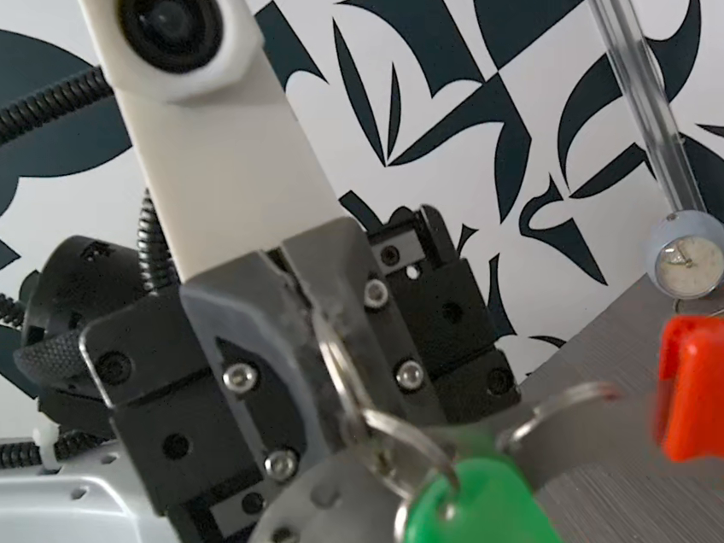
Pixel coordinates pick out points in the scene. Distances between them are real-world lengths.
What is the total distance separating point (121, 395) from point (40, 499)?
0.525ft

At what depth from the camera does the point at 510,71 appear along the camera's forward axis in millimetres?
664

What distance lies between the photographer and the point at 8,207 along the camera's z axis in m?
0.628

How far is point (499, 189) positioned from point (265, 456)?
0.606 metres

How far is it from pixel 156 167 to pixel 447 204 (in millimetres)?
564

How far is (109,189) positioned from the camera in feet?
2.087

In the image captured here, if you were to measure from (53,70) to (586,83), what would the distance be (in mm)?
539

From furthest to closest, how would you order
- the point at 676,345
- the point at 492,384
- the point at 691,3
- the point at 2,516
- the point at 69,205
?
1. the point at 69,205
2. the point at 691,3
3. the point at 2,516
4. the point at 492,384
5. the point at 676,345

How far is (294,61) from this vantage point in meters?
0.632

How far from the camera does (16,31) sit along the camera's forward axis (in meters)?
0.596

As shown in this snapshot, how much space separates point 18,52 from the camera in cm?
60.0

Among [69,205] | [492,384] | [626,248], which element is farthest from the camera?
[626,248]

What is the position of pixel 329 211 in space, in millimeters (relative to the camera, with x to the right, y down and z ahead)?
(-7, -14, 156)

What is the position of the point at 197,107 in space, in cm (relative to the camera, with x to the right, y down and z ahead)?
(-3.7, -3.6, 15.8)

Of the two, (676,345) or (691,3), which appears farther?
(691,3)

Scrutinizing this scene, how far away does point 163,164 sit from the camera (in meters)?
0.154

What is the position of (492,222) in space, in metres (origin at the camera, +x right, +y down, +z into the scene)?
(0.165, -0.055, 0.707)

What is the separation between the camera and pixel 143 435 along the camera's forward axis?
0.157 meters

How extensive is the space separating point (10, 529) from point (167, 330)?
181 millimetres

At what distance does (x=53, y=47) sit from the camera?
603mm

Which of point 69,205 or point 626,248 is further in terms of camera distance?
point 626,248
